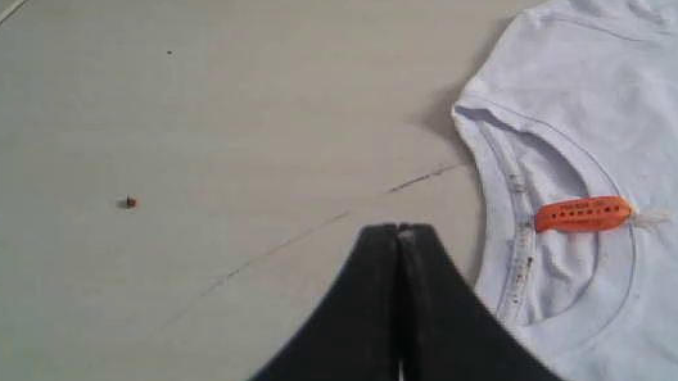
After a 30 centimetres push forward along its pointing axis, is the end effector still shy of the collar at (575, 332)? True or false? false
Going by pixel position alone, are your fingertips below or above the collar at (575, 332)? above
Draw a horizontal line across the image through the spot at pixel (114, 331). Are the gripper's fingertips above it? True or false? true
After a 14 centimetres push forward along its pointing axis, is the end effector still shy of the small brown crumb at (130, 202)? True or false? true
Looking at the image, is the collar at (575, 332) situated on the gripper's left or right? right
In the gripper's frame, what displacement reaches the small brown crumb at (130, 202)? 153 millimetres left; 112 millimetres down; 226 millimetres forward
